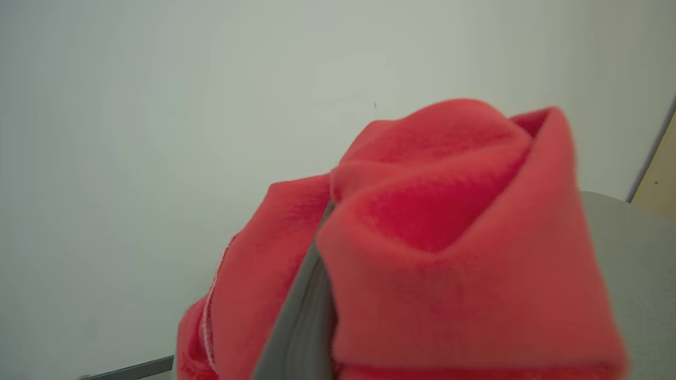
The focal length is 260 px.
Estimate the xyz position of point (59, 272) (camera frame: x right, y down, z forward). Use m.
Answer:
(-0.497, 0.152, 0.445)

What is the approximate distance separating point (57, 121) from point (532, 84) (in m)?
0.786

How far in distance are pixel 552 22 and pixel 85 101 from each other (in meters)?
0.751

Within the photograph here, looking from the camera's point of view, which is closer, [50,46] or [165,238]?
[50,46]

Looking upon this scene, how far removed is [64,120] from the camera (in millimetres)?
337

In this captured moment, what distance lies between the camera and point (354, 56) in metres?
0.398

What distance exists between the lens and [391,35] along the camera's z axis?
1.299 feet

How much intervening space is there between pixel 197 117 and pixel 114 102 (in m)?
0.104

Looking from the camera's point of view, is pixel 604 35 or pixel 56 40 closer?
pixel 56 40

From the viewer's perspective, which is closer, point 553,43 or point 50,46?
point 50,46

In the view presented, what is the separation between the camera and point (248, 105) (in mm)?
395

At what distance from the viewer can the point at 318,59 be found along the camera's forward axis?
388 mm

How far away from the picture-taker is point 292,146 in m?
0.450

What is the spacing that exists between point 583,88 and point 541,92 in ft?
0.382

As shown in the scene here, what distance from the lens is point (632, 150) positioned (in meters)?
0.688

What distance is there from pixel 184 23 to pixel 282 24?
122mm

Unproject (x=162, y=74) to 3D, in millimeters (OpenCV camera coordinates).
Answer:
(-234, -153, 344)

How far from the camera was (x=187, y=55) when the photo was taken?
34.1 centimetres

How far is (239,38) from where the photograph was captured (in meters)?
0.349

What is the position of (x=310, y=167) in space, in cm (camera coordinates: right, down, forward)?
(-5.0, -3.7, 47.9)

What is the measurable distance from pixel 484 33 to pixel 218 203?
540 millimetres
